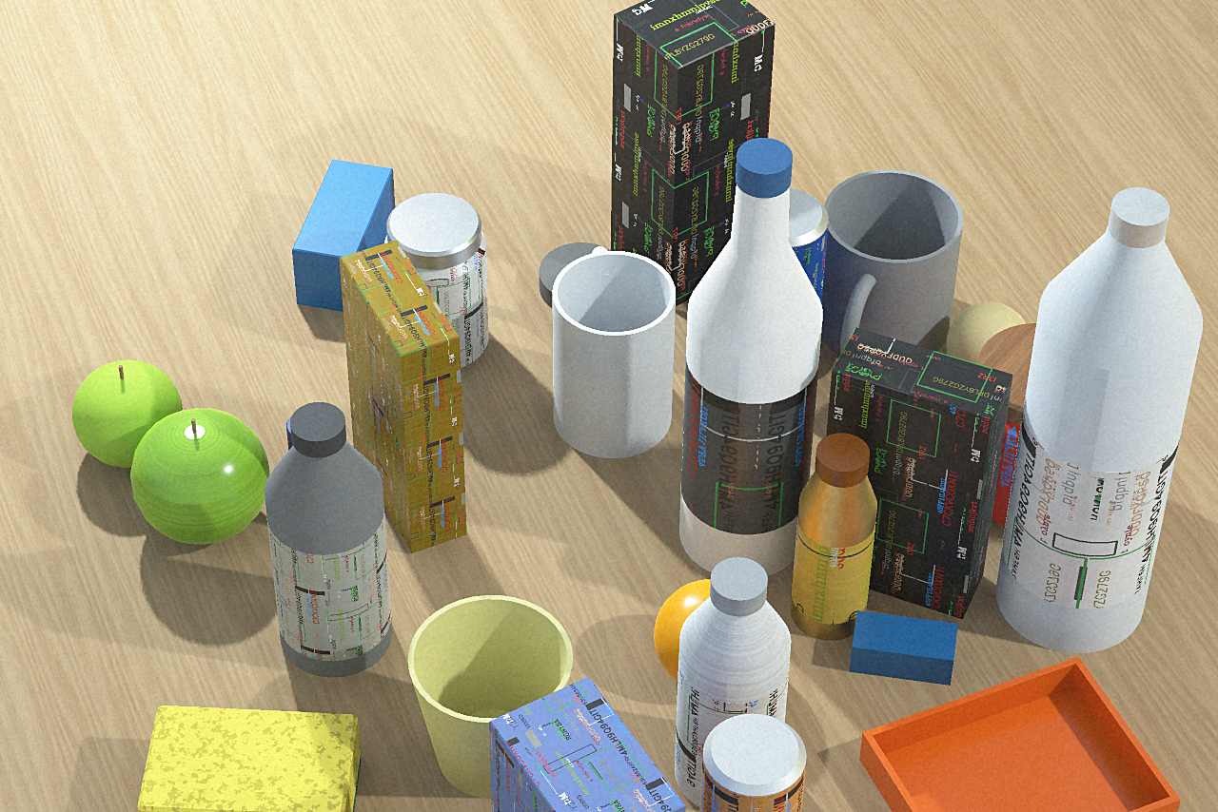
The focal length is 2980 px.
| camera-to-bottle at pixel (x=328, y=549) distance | 165cm |
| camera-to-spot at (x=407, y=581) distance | 178cm |
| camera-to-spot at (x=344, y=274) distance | 173cm |
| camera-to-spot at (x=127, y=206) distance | 201cm |
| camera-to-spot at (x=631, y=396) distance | 182cm |
